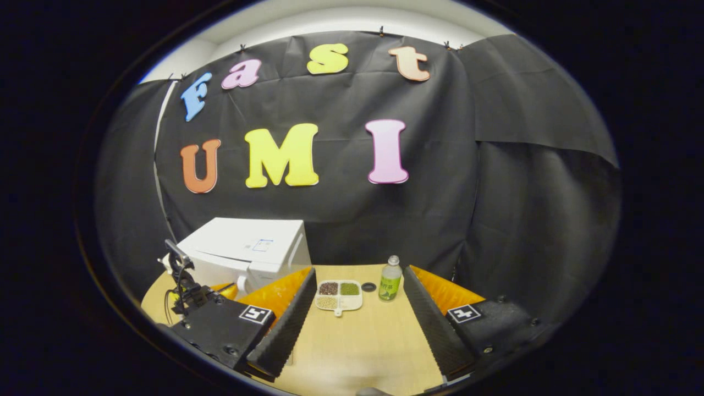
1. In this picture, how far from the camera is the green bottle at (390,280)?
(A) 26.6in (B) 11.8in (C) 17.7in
C
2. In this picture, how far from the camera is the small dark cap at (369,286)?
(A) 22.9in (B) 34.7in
A
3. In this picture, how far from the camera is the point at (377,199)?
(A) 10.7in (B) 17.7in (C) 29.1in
C
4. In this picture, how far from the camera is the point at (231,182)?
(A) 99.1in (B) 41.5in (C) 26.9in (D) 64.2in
C
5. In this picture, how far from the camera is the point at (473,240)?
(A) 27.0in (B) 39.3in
A
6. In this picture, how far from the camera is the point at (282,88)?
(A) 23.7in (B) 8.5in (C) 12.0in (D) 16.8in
A
